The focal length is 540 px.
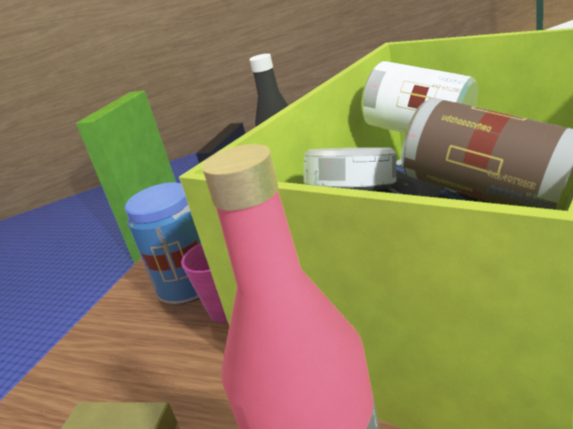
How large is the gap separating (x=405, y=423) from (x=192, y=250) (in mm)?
306

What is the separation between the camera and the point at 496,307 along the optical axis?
332 mm

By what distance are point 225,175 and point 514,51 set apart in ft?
1.733

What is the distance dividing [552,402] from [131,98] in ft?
8.167

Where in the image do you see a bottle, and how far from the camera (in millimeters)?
(280,314), 245 millimeters

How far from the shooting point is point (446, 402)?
402mm

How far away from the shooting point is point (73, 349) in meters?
0.638

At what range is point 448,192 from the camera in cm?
45.9

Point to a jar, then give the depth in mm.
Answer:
(164, 239), 623 mm

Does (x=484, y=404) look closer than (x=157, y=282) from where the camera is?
Yes

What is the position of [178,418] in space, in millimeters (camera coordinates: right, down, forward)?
(-103, 195, 509)

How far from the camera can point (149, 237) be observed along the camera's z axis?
2.042ft

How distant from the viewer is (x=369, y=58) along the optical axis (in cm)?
66.9

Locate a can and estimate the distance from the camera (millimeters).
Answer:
[408, 91], 575 millimeters

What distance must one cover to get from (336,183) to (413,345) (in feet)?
0.493

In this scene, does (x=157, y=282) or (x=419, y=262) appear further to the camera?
(x=157, y=282)

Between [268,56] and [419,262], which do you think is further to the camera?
[268,56]

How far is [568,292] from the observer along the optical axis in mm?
300

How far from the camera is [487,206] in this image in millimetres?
306

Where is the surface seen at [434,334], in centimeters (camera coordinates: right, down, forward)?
(10.3, 8.3, 37.3)
